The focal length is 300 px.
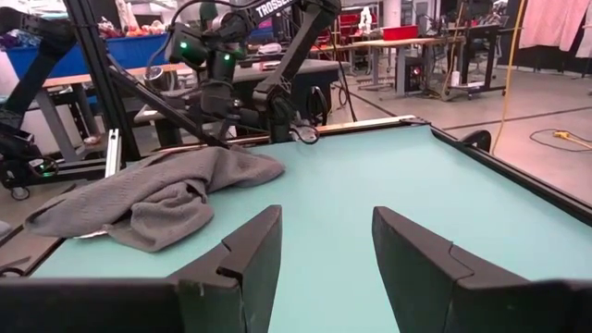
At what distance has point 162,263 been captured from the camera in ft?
1.304

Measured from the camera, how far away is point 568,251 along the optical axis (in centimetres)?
34.4

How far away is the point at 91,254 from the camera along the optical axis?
42.4 cm

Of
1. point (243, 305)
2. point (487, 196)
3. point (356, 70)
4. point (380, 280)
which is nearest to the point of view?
point (243, 305)

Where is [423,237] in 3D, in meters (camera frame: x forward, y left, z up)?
(0.079, -0.033, -0.018)

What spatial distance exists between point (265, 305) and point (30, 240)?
23.47 inches

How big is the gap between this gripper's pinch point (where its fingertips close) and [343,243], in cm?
31.1

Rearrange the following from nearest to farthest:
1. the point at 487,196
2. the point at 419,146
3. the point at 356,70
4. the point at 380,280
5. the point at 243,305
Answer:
the point at 243,305 → the point at 380,280 → the point at 487,196 → the point at 419,146 → the point at 356,70

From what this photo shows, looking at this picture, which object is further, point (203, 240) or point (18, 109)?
point (18, 109)

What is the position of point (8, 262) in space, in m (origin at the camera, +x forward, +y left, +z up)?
(0.438, 0.426, -0.137)

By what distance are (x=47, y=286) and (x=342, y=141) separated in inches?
28.72

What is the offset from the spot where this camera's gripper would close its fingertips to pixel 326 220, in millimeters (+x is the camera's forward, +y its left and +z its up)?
(346, -33, -59)

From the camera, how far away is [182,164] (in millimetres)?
539

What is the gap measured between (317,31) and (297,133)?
0.244m

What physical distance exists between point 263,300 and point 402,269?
3.8 centimetres

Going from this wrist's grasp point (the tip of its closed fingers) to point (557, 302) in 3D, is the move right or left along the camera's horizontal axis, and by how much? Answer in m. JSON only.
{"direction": "right", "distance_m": 0.024}

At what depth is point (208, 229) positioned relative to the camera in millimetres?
467

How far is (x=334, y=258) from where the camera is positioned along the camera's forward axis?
1.249 ft

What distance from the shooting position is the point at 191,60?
581mm

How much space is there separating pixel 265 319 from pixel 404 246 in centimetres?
4.3

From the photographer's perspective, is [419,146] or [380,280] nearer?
[380,280]

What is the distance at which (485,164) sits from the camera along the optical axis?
560 millimetres

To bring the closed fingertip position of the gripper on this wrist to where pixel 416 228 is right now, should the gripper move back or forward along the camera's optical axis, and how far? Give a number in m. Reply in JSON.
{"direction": "back", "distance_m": 0.025}

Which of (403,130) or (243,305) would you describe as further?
(403,130)

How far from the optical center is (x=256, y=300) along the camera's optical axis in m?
0.071

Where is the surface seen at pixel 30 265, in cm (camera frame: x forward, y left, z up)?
(42.2, 38.1, -13.6)

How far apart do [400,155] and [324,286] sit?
383 millimetres
